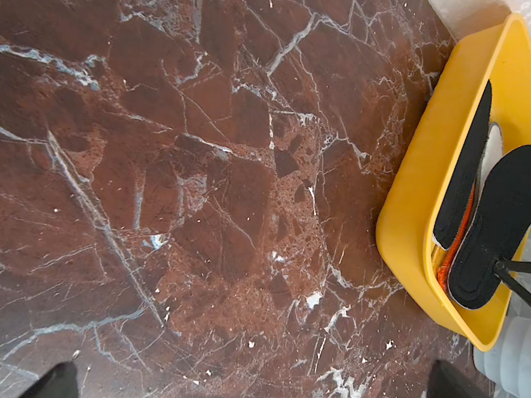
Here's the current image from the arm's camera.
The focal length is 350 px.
Lateral offset, tool tip to the yellow box at pixel <491, 55> (millimetres)? Use a full sentence. The left-right offset of the yellow box at pixel <491, 55> with respect to the end effector is 265mm right.
Given the gripper's current pointing direction, how far ahead of the fingertips is the yellow box at pixel <491, 55> (millimetres)? Use a full sentence. Counting only the direction the gripper points, the yellow box at pixel <491, 55> is ahead of the jaw tips by 344mm.
Tell me whether the yellow box at pixel <491, 55> is above or below the gripper axis in the wrist view, and how far. Give it in millimetres. Use a full sentence. Measured in the wrist cam image, the yellow box at pixel <491, 55>'s vertical distance from the end effector's aim line is 33mm up.
right of the claw: the mid-floor black insole at pixel <467, 165>? True or false? True.
